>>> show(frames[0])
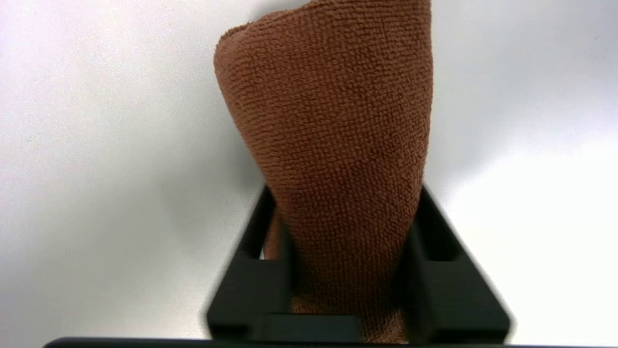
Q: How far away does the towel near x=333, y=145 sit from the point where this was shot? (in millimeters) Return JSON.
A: {"answer_mm": 84}
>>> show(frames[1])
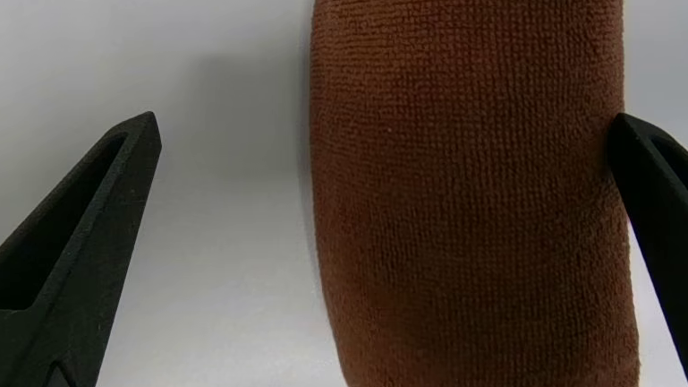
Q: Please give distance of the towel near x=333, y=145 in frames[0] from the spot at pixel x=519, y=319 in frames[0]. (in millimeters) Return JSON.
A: {"answer_mm": 198}
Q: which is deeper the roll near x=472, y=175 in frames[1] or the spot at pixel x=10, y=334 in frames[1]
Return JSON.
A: {"answer": "roll near x=472, y=175 in frames[1]"}
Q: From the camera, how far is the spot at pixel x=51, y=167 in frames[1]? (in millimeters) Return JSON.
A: {"answer_mm": 159}
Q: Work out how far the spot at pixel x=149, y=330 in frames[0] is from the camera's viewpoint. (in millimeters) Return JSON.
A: {"answer_mm": 169}
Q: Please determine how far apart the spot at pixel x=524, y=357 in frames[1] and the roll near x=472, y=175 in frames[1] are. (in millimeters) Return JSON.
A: {"answer_mm": 45}
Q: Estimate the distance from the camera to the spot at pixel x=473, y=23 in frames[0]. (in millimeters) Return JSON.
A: {"answer_mm": 138}
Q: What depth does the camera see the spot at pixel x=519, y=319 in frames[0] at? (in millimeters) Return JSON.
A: {"answer_mm": 199}
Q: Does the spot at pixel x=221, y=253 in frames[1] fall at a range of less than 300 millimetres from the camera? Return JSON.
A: {"answer": true}
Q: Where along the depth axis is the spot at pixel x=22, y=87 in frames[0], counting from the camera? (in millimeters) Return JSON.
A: {"answer_mm": 127}
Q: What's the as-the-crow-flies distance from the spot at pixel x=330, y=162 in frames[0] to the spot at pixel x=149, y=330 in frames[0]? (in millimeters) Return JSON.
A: {"answer_mm": 153}
